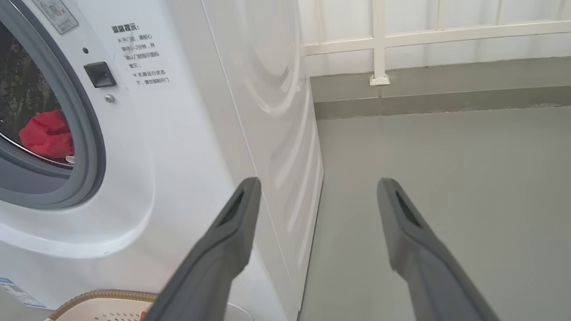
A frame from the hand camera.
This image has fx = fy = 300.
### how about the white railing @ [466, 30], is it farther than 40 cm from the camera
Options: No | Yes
Yes

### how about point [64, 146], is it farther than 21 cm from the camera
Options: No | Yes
Yes

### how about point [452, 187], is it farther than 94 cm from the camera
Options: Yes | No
No

